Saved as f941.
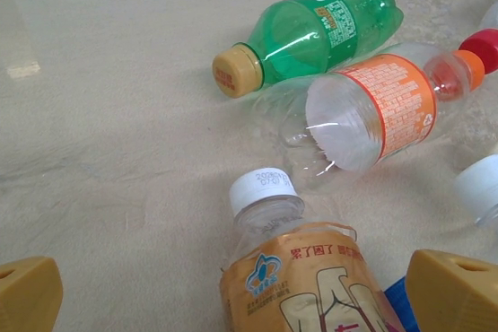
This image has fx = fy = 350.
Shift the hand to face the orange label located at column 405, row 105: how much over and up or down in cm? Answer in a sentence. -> To aim the arm at the orange label located at column 405, row 105, jog it 8.8 cm to the right and 1.1 cm up.
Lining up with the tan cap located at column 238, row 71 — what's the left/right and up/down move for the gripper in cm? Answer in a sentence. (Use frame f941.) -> To point right at the tan cap located at column 238, row 71, I need to shift 0.5 cm to the right and 1.7 cm up.
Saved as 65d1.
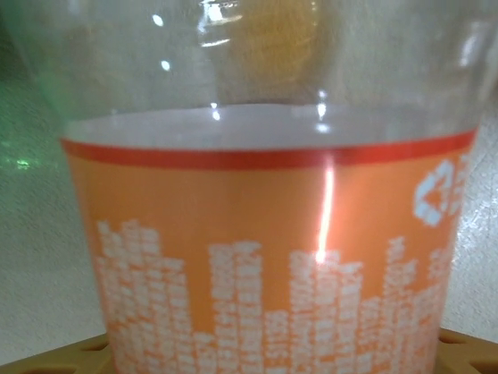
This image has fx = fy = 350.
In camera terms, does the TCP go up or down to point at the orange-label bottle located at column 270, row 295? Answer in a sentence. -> For pointing at the orange-label bottle located at column 270, row 295, the required shift in the wrist image is up.
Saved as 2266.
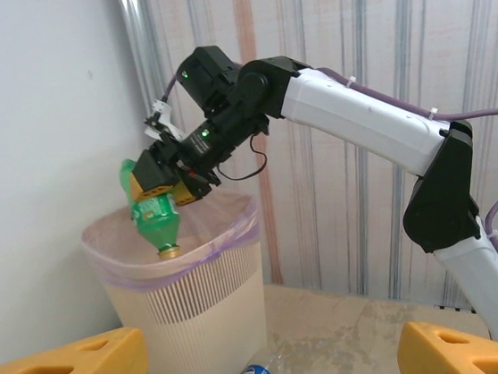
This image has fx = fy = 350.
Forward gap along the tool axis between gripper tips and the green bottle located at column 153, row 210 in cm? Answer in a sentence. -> Ignoring sideways offset, the green bottle located at column 153, row 210 is ahead of the fingertips along the approach axis by 35.9 cm.
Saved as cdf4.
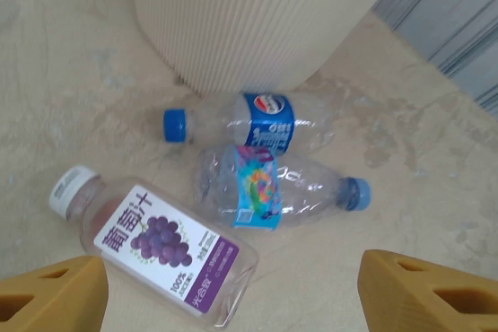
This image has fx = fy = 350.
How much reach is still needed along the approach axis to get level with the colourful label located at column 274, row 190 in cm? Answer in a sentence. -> The axial distance from the jaws to the colourful label located at column 274, row 190 is 16.8 cm.
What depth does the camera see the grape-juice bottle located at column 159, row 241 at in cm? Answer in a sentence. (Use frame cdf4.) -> From where the picture was taken, the grape-juice bottle located at column 159, row 241 is about 25.1 cm away.
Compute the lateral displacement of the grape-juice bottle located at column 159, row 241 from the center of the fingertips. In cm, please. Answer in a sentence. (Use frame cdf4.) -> The off-center distance of the grape-juice bottle located at column 159, row 241 from the gripper centerline is 5.0 cm to the left.
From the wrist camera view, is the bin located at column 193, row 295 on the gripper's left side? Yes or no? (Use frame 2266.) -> Yes.
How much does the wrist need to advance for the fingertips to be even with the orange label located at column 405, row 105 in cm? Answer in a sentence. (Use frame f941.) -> The remaining forward travel before the fingers are even with the orange label located at column 405, row 105 is 9.6 cm.
